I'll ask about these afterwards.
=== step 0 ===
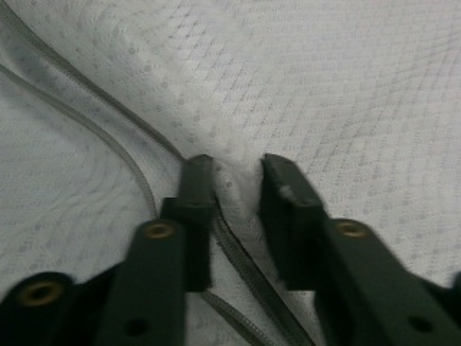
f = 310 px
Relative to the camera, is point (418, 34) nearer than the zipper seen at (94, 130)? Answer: no
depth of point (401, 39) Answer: about 6.0 inches
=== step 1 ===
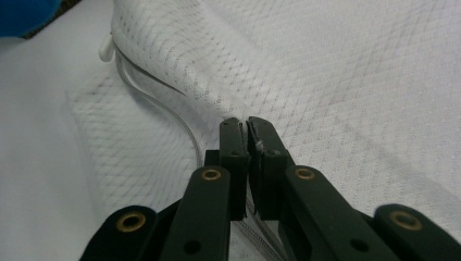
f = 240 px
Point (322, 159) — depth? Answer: about 4.9 inches
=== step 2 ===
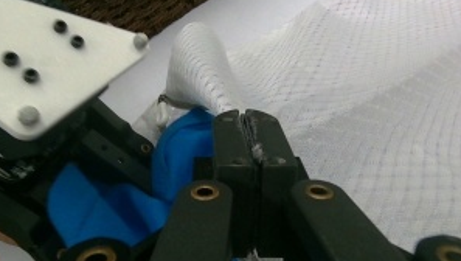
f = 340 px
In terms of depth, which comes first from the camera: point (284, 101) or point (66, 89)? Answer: point (66, 89)
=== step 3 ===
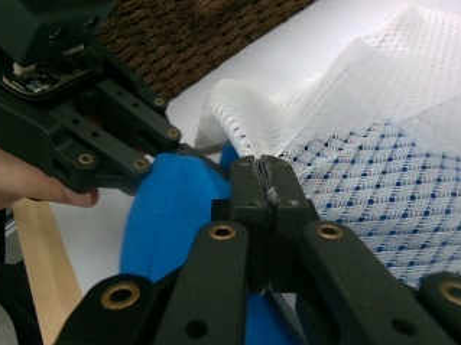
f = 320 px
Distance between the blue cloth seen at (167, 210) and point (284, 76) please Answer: about 8.8 inches
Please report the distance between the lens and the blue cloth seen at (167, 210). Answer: about 5.3 inches
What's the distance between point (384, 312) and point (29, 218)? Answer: about 14.5 inches
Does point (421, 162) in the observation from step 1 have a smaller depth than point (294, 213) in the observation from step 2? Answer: no
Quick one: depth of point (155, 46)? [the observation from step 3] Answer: about 11.6 inches
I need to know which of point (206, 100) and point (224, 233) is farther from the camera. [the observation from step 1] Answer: point (206, 100)
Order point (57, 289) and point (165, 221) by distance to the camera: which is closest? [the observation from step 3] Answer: point (165, 221)
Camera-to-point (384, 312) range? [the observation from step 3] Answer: about 1.9 inches
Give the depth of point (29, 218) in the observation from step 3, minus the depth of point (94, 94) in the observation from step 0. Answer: 8.4 inches
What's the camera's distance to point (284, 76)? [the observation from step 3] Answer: about 12.2 inches
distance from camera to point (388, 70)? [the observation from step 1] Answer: about 5.4 inches
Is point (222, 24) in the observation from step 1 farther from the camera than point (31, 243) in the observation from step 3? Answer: no
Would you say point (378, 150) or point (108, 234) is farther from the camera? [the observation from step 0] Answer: point (378, 150)
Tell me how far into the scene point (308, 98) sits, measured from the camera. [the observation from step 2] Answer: about 10.2 inches
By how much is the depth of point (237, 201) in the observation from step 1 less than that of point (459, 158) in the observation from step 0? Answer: 1.9 inches
